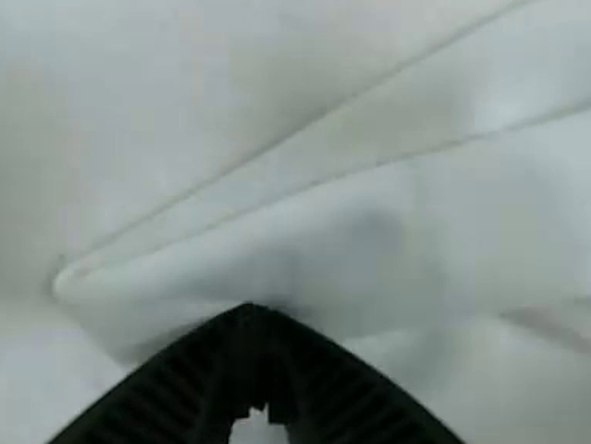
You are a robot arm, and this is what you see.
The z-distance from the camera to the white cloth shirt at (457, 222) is 12.2 cm.
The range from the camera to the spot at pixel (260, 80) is 10.5 cm.
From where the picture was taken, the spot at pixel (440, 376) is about 14.1 cm away.
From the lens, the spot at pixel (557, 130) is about 11.3 cm away.
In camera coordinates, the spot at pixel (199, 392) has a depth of 10.5 cm.
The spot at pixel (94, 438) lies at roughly 9.4 cm from the camera.
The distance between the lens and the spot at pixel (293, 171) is 11.4 cm.
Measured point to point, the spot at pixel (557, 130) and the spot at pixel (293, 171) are 4.3 cm apart.
